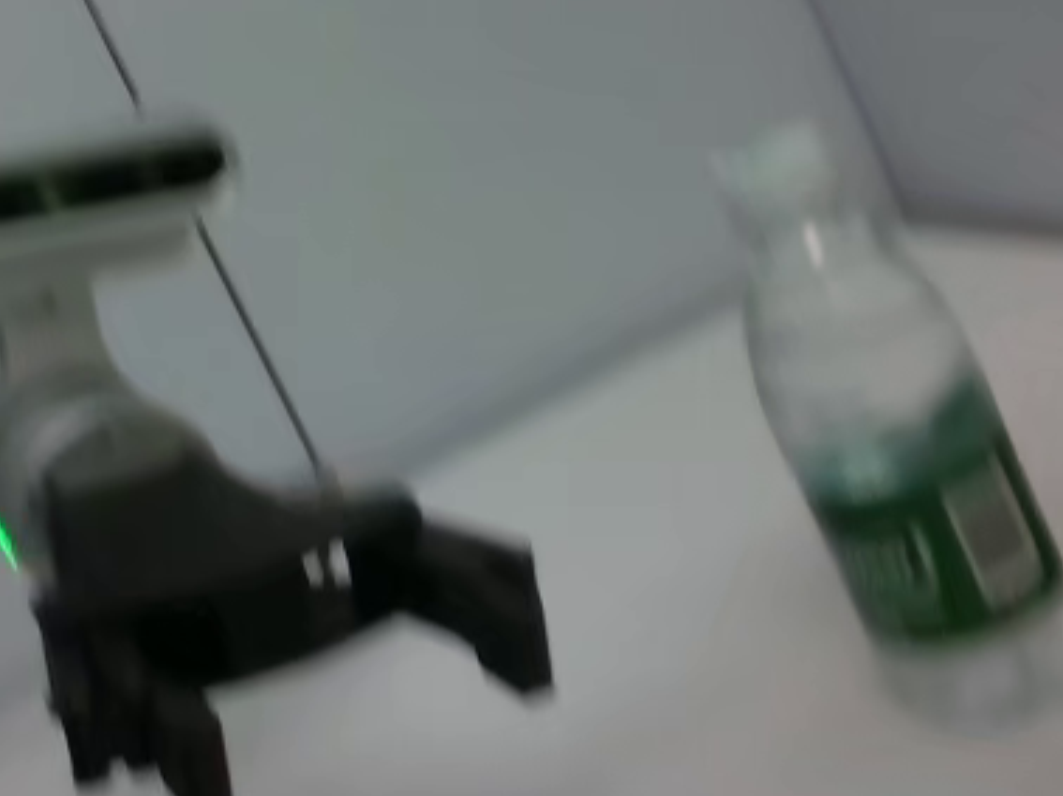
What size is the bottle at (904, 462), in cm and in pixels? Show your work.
Real size ~ 17.3 cm
Endpoints: (761, 142), (1020, 719)
Size in pixels = sqrt((1020 - 761)**2 + (719 - 142)**2) = 632 px
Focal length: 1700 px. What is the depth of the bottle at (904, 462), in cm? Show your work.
Distance from the camera = focal length * real size / size in pixels = 1700 * 17.3 / 632 = 46.5 cm
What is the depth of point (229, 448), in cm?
89.0
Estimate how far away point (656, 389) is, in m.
0.856
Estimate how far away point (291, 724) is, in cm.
66.7
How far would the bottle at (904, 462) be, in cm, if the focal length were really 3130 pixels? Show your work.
Distance from the camera = focal length * real size / size in pixels = 3130 * 17.3 / 632 = 85.7 cm
